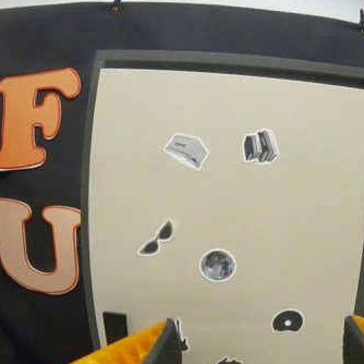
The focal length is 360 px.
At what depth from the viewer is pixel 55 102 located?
891 mm

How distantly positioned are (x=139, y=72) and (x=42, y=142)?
0.67 meters

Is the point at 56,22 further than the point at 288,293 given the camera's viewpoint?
Yes

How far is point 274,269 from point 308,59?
83.2cm

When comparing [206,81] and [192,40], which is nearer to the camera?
[206,81]

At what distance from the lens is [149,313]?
12.44 inches

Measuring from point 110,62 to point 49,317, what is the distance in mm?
901

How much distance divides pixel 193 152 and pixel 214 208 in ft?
0.20

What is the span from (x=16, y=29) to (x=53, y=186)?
535mm

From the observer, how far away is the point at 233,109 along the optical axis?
0.31 metres

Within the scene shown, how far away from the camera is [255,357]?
0.31 m

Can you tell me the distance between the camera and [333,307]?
1.006 ft

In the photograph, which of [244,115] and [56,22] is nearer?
[244,115]

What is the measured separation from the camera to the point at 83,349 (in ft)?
3.08

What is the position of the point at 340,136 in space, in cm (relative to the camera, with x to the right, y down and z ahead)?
(14.5, -4.9, 30.4)

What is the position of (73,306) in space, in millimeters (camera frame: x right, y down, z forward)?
(-323, 396, 928)

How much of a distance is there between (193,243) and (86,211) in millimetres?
103

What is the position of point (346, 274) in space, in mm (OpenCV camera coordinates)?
(153, 104, 306)

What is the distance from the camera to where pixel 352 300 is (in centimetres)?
30.5

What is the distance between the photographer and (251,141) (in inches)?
12.22

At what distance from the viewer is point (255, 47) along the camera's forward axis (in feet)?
2.97
